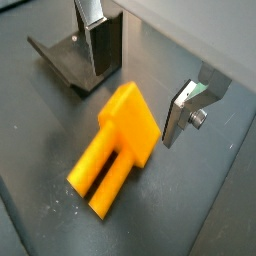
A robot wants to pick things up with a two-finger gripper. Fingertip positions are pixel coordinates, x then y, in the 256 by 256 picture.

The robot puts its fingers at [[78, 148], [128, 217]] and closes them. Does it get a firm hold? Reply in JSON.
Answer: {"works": true}

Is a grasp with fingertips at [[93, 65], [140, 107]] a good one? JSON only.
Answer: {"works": false, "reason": "finger_hits_object"}

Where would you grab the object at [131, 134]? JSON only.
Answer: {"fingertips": [[95, 101], [154, 153]]}

